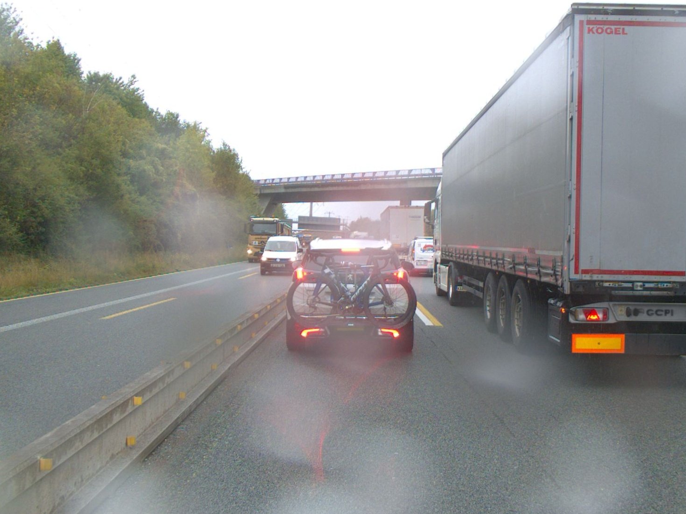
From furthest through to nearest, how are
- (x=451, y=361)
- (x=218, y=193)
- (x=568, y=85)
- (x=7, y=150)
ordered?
(x=218, y=193), (x=7, y=150), (x=451, y=361), (x=568, y=85)

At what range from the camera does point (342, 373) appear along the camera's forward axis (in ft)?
30.7

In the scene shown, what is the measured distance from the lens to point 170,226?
161 feet

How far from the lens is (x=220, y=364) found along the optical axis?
8.14 metres

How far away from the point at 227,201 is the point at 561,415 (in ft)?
222

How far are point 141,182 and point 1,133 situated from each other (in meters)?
21.7

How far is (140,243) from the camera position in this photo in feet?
149

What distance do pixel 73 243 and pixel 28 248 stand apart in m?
4.29

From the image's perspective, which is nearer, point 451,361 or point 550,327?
point 550,327

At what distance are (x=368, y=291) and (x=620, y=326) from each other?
17.6 feet

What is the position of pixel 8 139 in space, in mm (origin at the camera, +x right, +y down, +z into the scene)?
(-12226, -4105, 28122)

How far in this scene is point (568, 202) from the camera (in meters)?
7.88

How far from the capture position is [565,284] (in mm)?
7866

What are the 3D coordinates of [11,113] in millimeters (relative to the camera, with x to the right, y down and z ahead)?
(-14589, -6040, 33854)

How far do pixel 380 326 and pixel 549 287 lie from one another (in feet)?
7.76

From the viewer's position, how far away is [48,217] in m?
28.9

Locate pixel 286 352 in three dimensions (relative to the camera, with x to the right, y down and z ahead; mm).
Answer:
(-804, 1299, 10814)

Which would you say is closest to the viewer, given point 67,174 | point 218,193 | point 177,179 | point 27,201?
point 27,201

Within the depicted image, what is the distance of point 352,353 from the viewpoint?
9.44m

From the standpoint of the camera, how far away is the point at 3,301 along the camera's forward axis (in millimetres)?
19858

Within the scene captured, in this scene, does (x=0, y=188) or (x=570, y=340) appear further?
(x=0, y=188)

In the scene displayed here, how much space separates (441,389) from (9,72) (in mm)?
38673

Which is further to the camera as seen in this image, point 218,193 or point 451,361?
point 218,193
